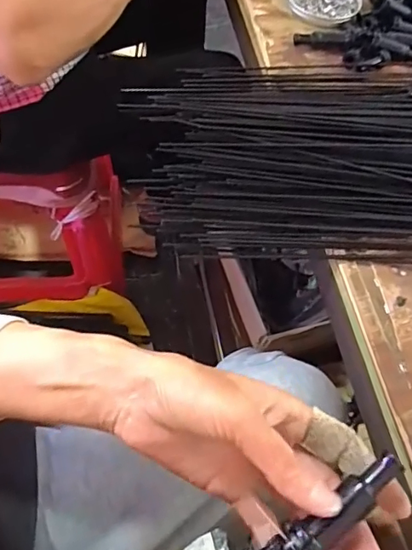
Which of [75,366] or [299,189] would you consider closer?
[75,366]

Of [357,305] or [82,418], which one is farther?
[357,305]

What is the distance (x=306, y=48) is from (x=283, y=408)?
435mm

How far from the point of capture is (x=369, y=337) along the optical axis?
0.401 meters

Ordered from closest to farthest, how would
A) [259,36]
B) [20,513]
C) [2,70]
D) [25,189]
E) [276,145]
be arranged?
[20,513] → [276,145] → [2,70] → [259,36] → [25,189]

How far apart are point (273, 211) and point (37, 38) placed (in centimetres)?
30.2

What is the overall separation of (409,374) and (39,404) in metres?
0.269

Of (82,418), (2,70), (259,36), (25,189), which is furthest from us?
(25,189)

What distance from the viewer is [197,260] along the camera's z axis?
4.004 feet

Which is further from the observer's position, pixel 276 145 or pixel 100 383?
pixel 276 145

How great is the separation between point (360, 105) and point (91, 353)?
0.350 m

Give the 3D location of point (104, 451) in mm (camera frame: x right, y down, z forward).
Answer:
(-84, 144, 415)

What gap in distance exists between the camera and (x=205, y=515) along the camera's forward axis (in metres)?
0.406

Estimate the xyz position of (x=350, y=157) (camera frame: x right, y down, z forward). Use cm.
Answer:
(12.8, -10.5, 44.4)

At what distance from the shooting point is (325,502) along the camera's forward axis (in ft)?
0.824

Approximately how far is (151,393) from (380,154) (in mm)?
303

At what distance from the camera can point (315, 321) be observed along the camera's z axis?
98.3 cm

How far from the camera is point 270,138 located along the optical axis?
447mm

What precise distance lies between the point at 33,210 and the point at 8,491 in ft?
3.170

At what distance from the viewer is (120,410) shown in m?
0.283

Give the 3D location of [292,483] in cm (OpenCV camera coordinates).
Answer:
(4.2, 10.1, 25.2)

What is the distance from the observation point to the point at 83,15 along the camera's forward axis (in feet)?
1.643

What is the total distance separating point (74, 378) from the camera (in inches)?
11.71
